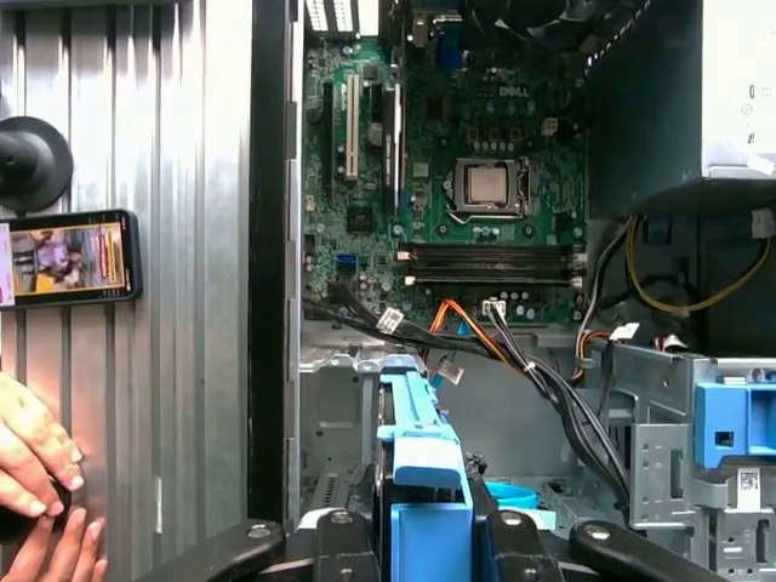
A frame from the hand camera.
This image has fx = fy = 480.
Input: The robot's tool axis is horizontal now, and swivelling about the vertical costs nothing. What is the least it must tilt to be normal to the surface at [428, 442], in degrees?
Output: 9
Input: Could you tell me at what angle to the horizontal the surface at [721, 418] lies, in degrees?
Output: 3
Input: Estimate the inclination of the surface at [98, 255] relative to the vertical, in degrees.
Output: 89
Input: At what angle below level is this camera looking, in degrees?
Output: 89
